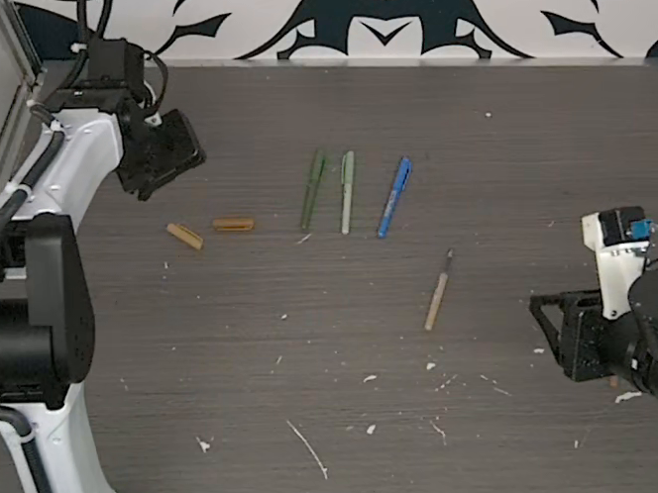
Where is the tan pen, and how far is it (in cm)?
(441, 283), 97.8 cm
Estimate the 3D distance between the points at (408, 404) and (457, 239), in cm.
24.2
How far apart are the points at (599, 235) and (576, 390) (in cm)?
32.9
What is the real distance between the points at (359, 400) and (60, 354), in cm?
45.4
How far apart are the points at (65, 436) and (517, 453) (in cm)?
51.0
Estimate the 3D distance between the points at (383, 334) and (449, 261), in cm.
13.6
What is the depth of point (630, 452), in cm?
84.8
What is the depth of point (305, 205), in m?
1.062
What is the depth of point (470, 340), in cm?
93.8
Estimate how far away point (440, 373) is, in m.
0.907
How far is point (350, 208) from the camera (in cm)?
105.4
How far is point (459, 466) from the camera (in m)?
0.839
